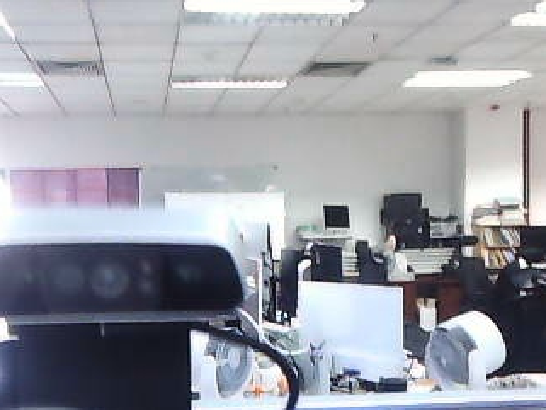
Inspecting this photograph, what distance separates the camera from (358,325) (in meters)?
2.71

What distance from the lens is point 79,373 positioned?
0.23 meters

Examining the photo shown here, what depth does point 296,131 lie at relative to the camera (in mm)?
7061

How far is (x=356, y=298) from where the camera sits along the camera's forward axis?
2774 millimetres

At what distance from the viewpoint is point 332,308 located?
2803mm

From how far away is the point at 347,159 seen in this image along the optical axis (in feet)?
23.19

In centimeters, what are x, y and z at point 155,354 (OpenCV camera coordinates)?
(-3.7, 4.7, 23.6)

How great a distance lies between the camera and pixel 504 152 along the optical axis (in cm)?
697.9

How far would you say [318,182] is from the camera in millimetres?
7013

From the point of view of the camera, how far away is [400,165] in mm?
7094
